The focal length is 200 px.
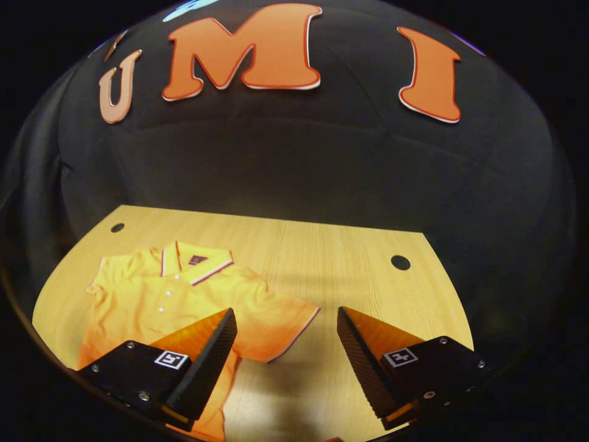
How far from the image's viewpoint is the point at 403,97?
26.8 centimetres

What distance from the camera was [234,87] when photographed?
0.290 metres

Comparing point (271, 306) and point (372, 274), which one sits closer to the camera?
point (271, 306)

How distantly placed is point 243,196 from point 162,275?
0.295 m

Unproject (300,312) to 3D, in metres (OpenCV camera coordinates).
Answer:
(0.013, 0.169, 0.289)

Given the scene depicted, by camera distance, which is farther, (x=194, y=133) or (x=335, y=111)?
(x=194, y=133)

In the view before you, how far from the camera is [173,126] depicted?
1.156 feet

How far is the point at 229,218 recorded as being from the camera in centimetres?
53.0

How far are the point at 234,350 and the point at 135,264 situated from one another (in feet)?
0.980

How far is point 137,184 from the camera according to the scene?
0.486 meters

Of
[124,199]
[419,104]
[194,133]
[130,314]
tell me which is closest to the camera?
[130,314]

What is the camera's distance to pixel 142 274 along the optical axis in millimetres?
300

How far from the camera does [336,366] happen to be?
202mm

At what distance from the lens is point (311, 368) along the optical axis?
20.0cm

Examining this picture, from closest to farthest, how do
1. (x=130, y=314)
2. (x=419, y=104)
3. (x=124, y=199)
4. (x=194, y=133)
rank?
(x=130, y=314) < (x=419, y=104) < (x=194, y=133) < (x=124, y=199)

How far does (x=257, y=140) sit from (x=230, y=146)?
66mm

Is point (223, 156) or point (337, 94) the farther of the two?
point (223, 156)

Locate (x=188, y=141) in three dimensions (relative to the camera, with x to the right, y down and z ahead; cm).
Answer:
(-24.8, -21.8, 38.5)

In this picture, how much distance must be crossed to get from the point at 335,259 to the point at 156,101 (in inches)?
23.73

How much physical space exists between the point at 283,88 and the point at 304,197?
0.293 metres

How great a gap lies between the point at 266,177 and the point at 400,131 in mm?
323

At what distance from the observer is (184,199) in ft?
1.690

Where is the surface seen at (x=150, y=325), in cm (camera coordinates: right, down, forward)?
(-23.5, 19.6, 21.4)
